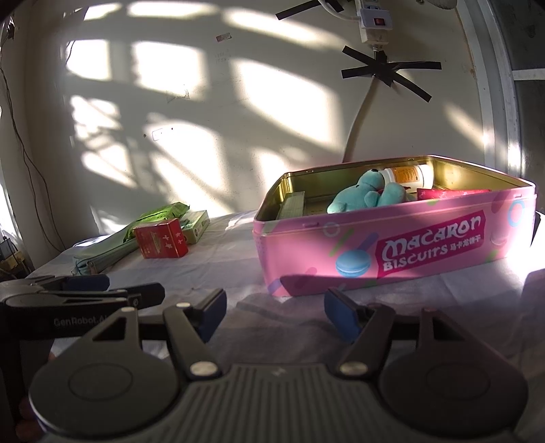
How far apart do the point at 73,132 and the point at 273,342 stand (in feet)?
2.532

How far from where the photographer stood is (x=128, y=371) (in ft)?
0.158

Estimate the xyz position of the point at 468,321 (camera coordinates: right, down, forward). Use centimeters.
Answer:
(13.8, 6.3, 13.8)

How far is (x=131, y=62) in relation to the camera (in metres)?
0.428

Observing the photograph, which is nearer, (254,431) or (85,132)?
(254,431)

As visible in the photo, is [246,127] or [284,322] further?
[246,127]

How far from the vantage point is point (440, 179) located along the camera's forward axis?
41.2 centimetres

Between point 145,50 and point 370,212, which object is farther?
point 145,50

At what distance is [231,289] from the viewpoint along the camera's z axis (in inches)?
10.00

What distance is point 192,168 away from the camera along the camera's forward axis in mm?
533

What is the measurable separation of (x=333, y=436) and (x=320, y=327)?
0.481 ft

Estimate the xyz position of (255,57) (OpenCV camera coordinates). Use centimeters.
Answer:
(-4.7, -36.1, 42.2)

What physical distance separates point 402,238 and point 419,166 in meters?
0.315

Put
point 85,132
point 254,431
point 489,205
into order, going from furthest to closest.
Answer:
point 85,132, point 489,205, point 254,431

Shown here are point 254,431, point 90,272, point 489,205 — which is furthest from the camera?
point 90,272

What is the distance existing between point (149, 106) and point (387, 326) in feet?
2.025

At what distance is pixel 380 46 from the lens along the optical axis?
37.9 cm

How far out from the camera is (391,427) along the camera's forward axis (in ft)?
0.117

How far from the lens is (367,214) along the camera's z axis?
0.606 ft

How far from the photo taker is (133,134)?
0.506 m

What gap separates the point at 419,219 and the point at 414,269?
4.6cm

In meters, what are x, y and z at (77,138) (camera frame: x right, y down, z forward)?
(-0.574, -0.275, 0.512)

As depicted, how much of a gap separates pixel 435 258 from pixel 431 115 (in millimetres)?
414
